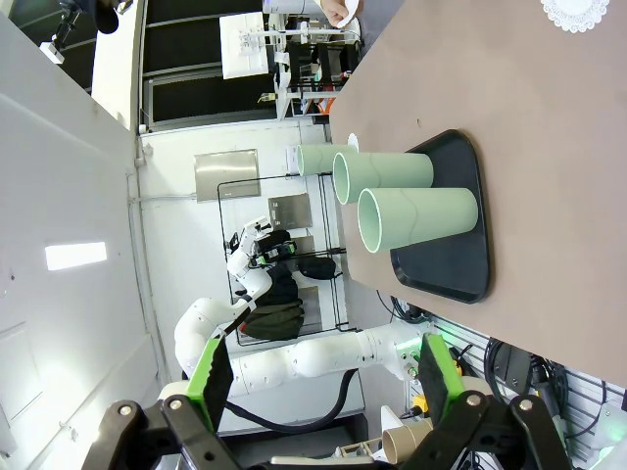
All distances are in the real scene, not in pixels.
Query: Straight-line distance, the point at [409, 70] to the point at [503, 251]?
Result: Approximately 0.377 meters.
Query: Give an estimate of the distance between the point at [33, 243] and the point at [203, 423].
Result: Approximately 2.243 meters.
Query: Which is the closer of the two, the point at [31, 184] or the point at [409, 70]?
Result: The point at [409, 70].
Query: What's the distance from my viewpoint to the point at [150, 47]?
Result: Approximately 3.734 meters.
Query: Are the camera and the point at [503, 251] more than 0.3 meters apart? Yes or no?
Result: Yes.
